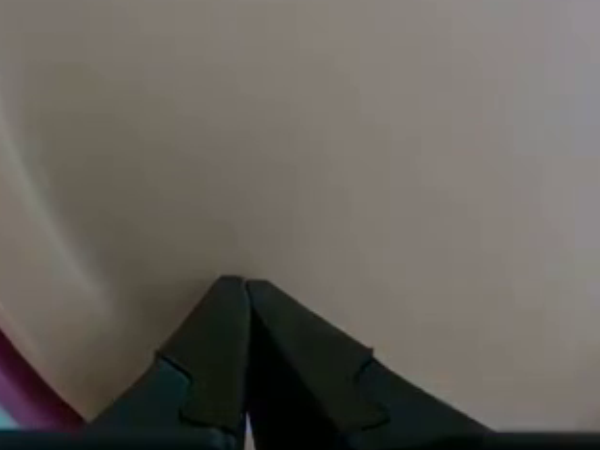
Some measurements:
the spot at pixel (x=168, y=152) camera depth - 11 cm
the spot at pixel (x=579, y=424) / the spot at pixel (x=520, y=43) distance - 8 cm
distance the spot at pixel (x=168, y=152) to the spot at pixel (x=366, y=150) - 4 cm
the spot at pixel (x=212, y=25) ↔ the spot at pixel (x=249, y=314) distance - 5 cm
